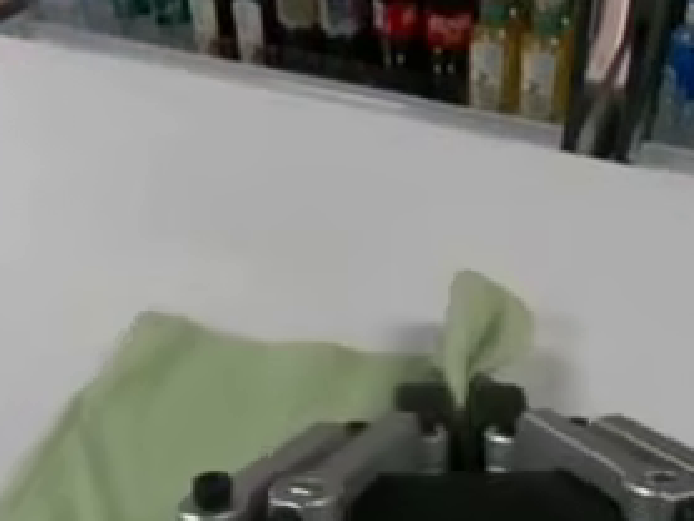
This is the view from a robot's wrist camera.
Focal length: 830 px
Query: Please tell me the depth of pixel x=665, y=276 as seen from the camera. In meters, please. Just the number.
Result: 0.255
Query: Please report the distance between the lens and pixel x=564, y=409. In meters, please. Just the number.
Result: 0.220
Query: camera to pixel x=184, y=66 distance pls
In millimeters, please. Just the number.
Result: 1248
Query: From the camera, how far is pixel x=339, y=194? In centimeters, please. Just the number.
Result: 29.7
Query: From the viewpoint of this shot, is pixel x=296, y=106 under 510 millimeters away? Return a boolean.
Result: True
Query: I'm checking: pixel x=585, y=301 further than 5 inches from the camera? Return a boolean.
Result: True
